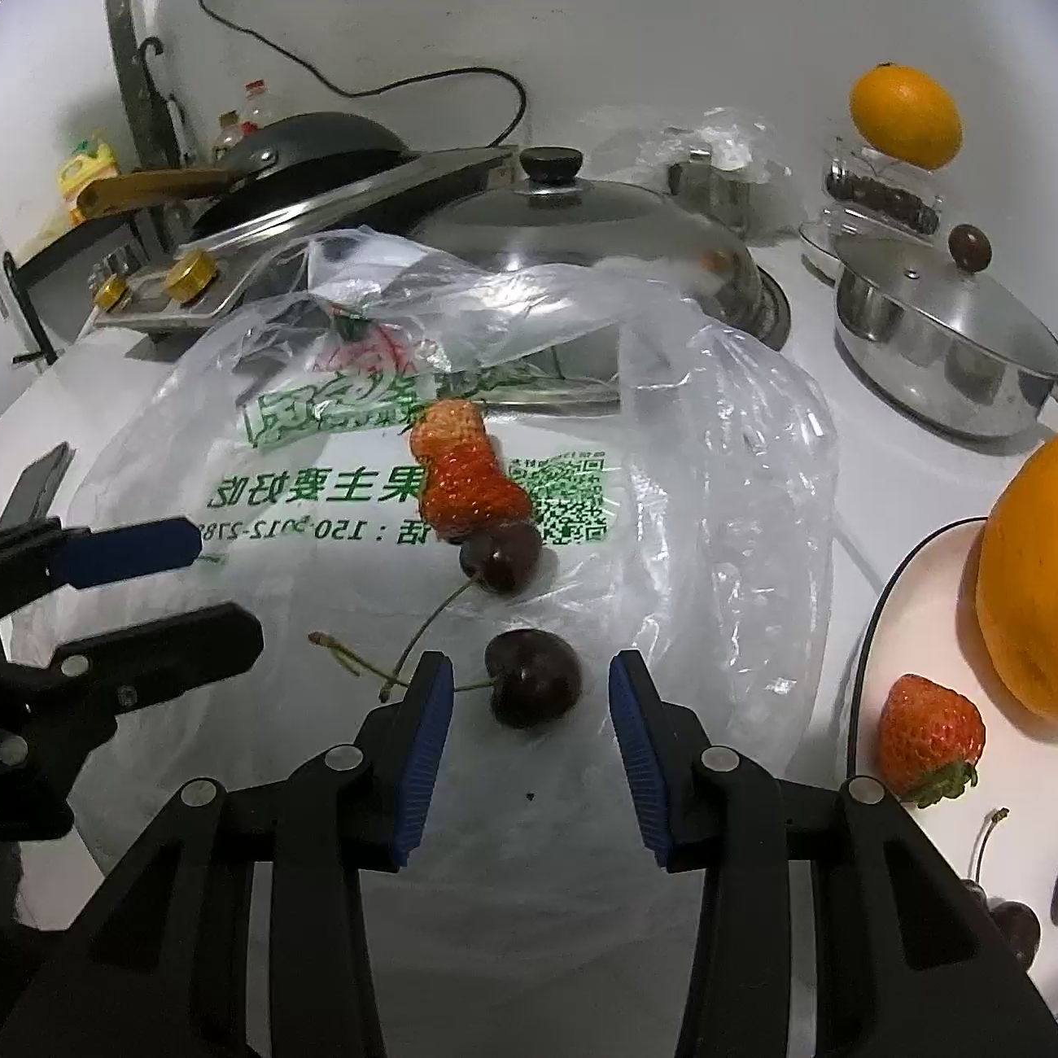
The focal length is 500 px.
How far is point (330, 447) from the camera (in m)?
0.238
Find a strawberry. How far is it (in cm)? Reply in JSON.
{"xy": [928, 732], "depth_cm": 8.7}
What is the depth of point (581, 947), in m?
0.099
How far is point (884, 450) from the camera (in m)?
0.203
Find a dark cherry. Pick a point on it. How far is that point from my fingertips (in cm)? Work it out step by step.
Where the fingertips would meet: pixel (533, 672), depth ≈ 12.9 cm
Dark cherry: pixel (535, 670), depth ≈ 13.4 cm
Forward = object depth − fingertip depth = 13.4 − 12.9 = 0.5 cm
Right of the fingertips ≈ 0.0 cm
Down from the fingertips ≈ 0.1 cm
Distance = √(forward² + right² + down²) = √(0.5² + 0.0² + 0.1²) = 0.5 cm
